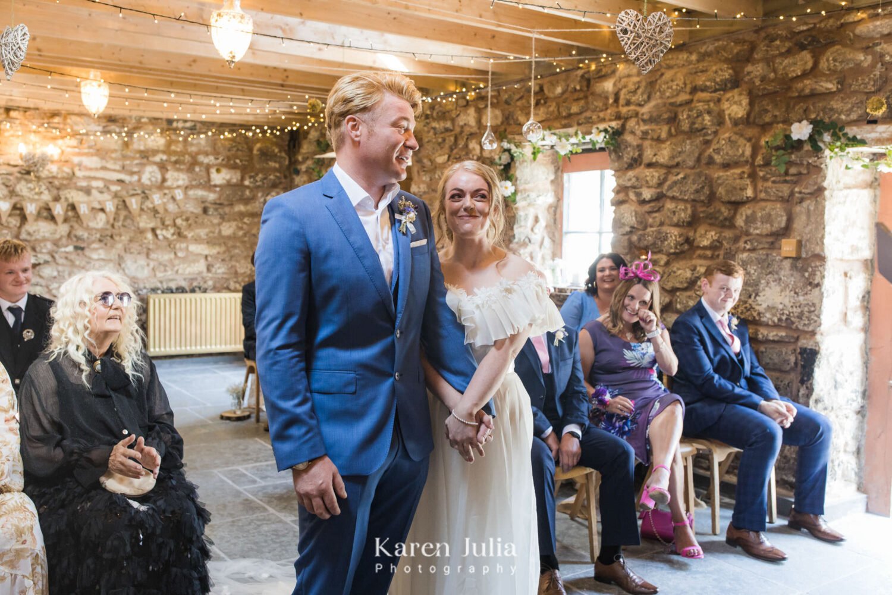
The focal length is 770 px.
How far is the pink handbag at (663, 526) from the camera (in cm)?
356.2
